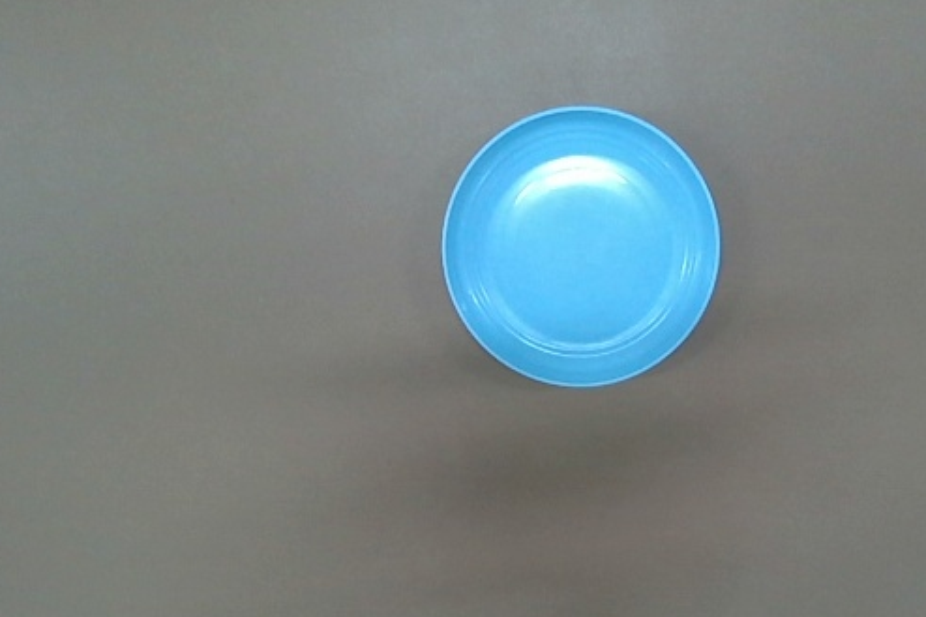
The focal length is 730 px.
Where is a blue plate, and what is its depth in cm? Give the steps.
Position in the image: (580, 222)
Edge pixels: (581, 107), (581, 385)
Apparent span = 385 − 107 = 278 px
Physical span ≈ 19.6 cm
Distance = focal length × physical span ÷ apparent span = 730 × 19.6 ÷ 278 = 51.5 cm
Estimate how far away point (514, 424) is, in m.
0.575
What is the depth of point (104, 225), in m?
0.530
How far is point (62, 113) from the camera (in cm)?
50.8
